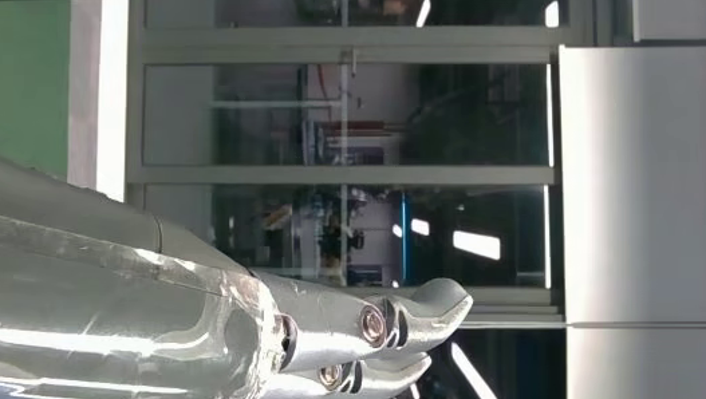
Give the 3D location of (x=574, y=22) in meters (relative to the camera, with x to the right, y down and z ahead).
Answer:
(1.084, -0.876, 2.859)

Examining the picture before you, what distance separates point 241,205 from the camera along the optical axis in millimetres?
2946

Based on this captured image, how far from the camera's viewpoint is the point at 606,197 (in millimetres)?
2792

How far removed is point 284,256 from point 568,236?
4.533ft

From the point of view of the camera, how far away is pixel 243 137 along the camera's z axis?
2.931m

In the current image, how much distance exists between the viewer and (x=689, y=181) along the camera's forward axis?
2.789m

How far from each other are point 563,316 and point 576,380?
30.3 centimetres

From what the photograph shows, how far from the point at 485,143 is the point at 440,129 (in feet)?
0.781

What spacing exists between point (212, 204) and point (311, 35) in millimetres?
992

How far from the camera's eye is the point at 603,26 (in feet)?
9.357

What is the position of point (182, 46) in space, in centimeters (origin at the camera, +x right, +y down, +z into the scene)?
(-85.5, -77.0, 282.8)

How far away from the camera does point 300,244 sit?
2949 millimetres

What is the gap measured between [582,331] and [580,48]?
4.430ft

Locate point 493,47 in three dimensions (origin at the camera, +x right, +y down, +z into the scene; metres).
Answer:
(0.688, -0.750, 2.851)

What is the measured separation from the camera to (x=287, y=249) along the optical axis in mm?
2948

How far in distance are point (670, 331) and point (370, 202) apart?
1.530 metres

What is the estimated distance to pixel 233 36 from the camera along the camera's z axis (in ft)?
9.286

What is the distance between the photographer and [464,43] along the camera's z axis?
9.353 ft
